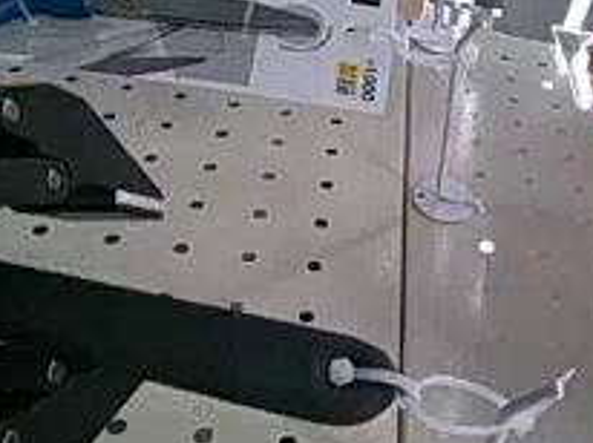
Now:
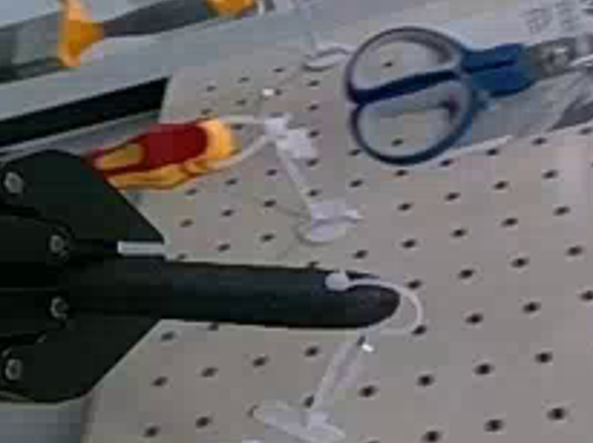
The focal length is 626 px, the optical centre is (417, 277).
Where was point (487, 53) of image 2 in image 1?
out of view
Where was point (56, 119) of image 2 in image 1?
out of view
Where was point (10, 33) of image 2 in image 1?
out of view
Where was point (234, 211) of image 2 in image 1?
out of view
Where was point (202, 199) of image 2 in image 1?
out of view
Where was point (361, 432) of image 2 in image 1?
out of view
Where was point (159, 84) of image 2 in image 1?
out of view
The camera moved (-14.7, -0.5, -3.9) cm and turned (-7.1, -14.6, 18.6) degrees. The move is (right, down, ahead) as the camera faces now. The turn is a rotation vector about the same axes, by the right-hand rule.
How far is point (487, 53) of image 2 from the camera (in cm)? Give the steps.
In image 1: out of view, so can't triangulate
Estimated depth ≈ 29.4 cm
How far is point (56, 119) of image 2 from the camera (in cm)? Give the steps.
In image 1: out of view, so can't triangulate
Estimated depth ≈ 54.8 cm
